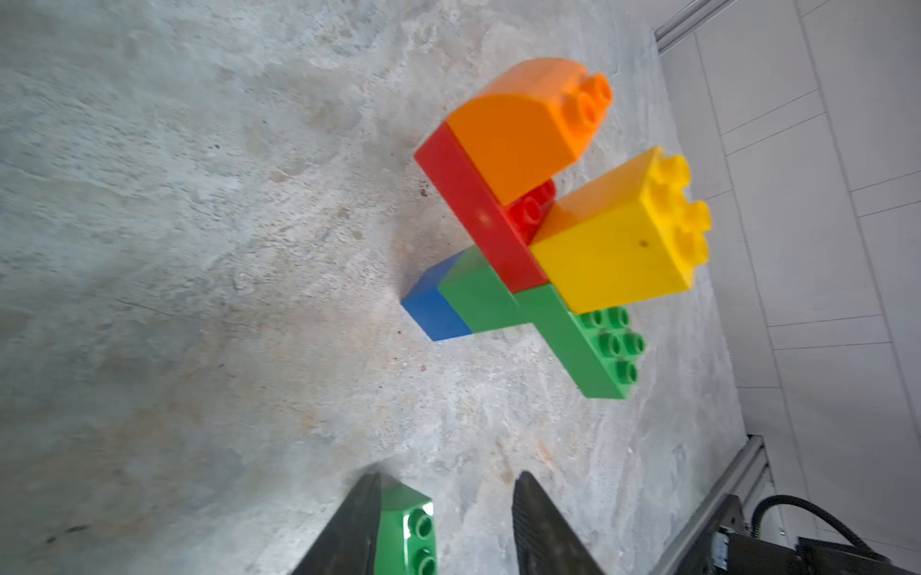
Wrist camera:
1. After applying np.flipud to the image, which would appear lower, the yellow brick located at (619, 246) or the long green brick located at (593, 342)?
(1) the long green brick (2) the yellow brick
(2)
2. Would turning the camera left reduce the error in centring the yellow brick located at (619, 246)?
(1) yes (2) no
(2)
